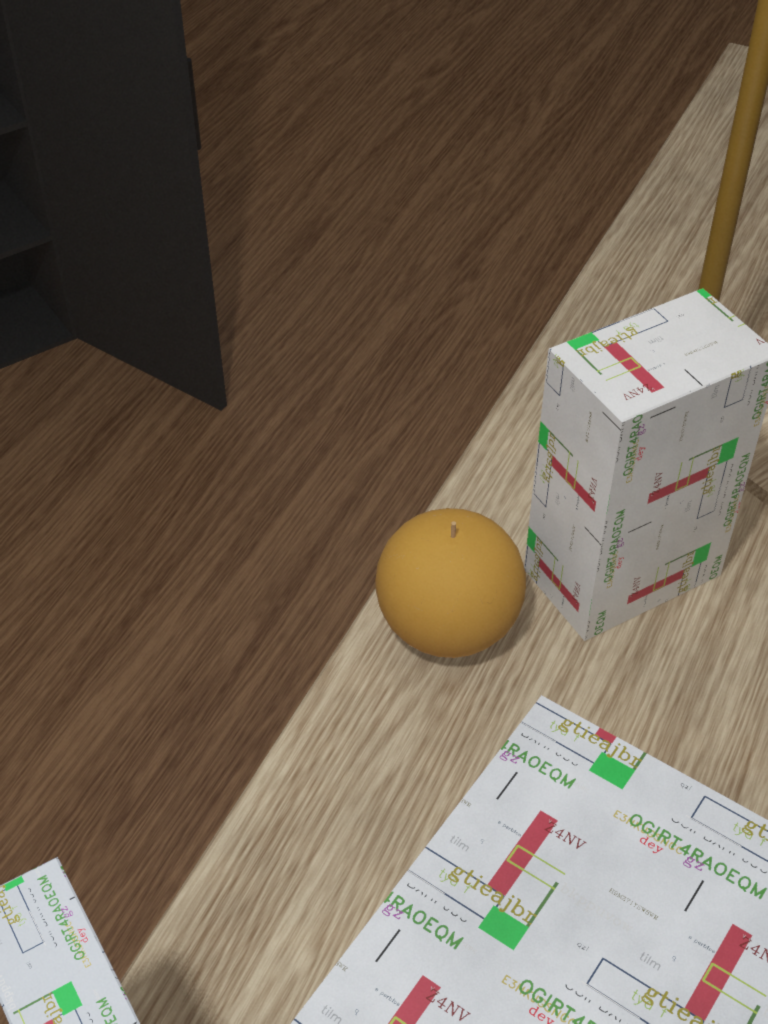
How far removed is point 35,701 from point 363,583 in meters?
0.438

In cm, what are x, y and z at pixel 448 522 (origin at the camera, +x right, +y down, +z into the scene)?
(3.4, 0.6, 73.3)

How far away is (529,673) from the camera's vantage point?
0.757 metres

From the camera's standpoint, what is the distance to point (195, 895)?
2.189 feet

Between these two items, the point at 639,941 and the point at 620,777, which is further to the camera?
the point at 620,777

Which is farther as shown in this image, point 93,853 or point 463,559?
point 93,853

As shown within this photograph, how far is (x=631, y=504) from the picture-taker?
2.299 ft

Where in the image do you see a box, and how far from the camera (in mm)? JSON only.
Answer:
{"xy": [643, 459], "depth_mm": 679}

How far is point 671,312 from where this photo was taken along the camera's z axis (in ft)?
2.303

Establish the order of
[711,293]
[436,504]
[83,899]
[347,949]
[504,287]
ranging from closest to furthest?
1. [347,949]
2. [711,293]
3. [436,504]
4. [83,899]
5. [504,287]

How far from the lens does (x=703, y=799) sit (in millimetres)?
703

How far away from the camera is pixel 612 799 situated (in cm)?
70.3

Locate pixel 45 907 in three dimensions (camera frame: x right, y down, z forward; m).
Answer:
(-0.116, 0.135, 0.469)

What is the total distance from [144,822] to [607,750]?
3.097 ft

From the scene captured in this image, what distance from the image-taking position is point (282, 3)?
2866mm

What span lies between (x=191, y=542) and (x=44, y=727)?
330mm

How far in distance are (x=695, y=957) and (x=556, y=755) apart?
0.125 metres

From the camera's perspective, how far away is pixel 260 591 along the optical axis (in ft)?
5.850
